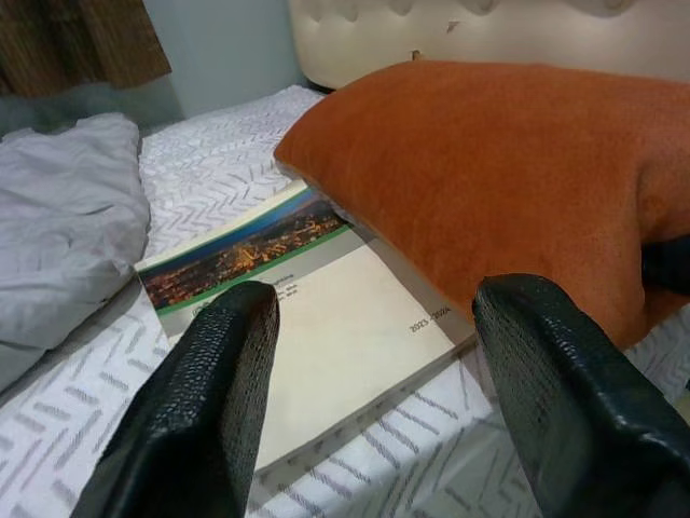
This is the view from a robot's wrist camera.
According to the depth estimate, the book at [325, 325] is 323 millimeters from the camera.
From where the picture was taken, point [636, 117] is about 244 millimeters away.
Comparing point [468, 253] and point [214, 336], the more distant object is point [468, 253].
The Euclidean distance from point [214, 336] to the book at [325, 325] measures 254 millimeters.
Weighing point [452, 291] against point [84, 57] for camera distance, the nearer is point [452, 291].
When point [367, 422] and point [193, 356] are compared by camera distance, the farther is point [367, 422].
